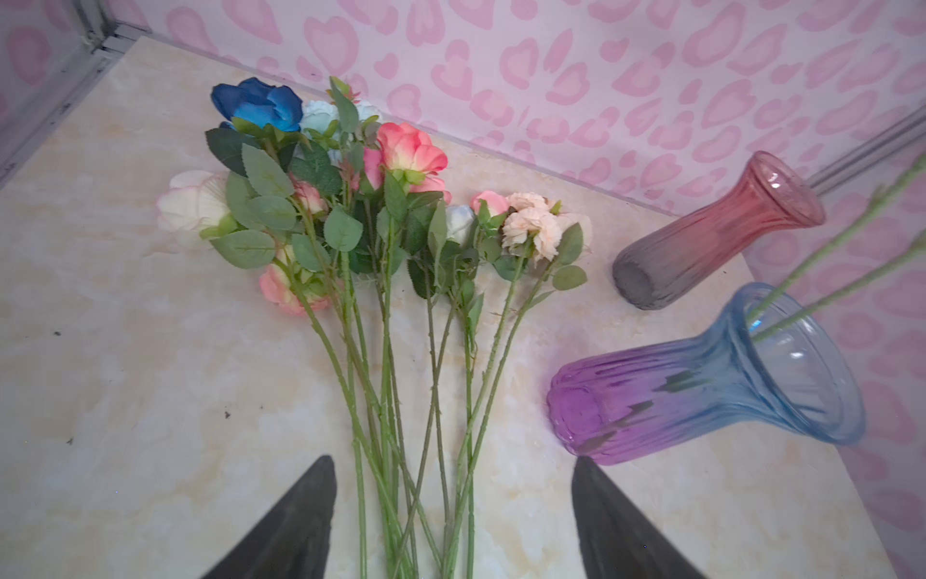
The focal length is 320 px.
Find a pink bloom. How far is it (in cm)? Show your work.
Pixel: (410, 153)
Opposite edges: (380, 144), (442, 150)
Span in the image = √((442 - 380)² + (150 - 144)²) = 62 px
Real span ≈ 7.1 cm
Depth = focal length × real span / span in the image = 320 × 7.1 / 62 = 36.6 cm
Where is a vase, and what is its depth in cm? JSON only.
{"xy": [667, 262], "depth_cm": 45.1}
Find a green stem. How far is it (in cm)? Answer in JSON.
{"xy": [776, 294], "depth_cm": 22.7}
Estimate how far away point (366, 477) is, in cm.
29.0
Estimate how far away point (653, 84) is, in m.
0.50
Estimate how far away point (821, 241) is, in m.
0.63
